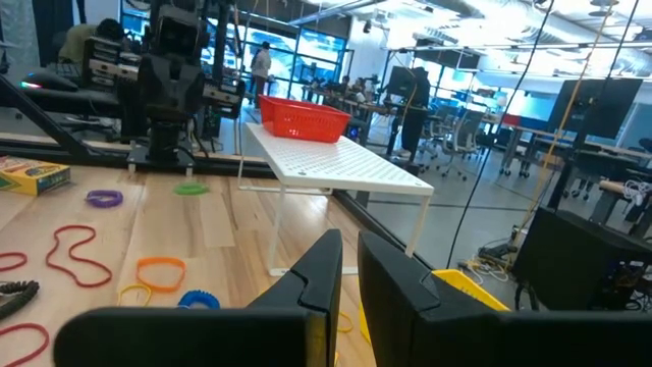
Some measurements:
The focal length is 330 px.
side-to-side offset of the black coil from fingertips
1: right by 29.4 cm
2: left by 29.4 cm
2
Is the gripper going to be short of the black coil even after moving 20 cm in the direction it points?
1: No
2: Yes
1
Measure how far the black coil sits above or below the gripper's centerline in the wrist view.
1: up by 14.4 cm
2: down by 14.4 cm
2
